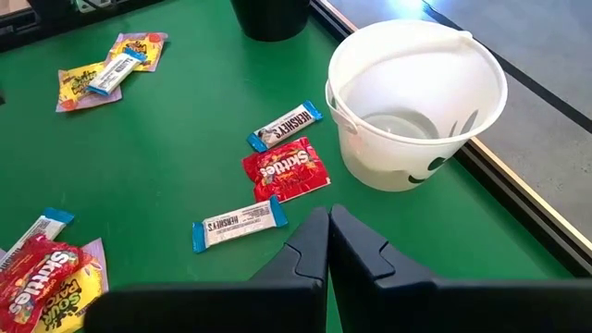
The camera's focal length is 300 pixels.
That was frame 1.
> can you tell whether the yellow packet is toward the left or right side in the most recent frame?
left
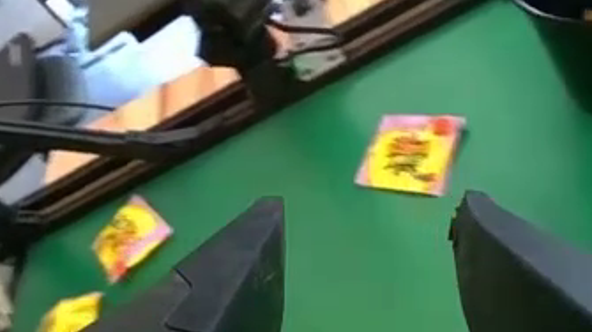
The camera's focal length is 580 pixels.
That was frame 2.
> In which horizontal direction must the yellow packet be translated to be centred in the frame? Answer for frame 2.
right
